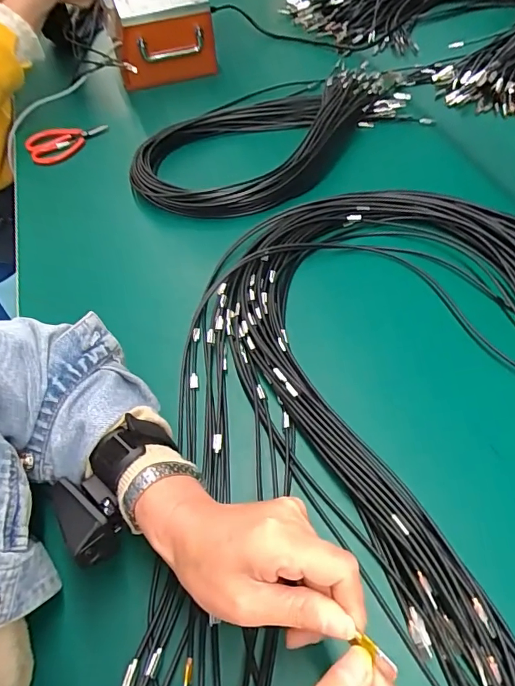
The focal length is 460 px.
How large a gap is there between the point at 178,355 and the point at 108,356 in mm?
483

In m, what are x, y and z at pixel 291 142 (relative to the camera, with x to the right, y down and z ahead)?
(0.055, -0.329, 0.747)

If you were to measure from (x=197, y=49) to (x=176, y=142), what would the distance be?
9.21 inches

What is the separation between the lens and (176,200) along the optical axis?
1.992 feet

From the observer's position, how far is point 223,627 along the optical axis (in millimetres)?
322

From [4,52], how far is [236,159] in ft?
1.26

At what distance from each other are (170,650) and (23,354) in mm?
239

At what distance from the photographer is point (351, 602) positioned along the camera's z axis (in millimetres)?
226

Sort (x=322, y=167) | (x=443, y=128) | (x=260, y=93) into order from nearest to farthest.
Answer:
(x=322, y=167) → (x=443, y=128) → (x=260, y=93)

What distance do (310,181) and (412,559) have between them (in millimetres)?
488

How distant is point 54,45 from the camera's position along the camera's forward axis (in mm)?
968

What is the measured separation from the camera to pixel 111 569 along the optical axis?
1.180 feet

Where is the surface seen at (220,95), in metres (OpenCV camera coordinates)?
(-0.070, -0.464, 0.854)

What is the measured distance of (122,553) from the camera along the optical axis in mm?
363

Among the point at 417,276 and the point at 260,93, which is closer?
the point at 417,276

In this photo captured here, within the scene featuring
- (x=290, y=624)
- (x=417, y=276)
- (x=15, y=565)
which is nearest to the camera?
(x=290, y=624)

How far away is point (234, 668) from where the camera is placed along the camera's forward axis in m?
0.31

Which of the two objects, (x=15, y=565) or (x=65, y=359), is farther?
(x=65, y=359)

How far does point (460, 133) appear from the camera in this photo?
71.9 cm

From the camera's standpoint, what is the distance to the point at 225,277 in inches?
20.05

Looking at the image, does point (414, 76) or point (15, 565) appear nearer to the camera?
point (15, 565)

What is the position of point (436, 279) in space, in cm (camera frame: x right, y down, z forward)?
(20.9, -7.5, 53.2)

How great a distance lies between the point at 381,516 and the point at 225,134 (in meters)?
0.62
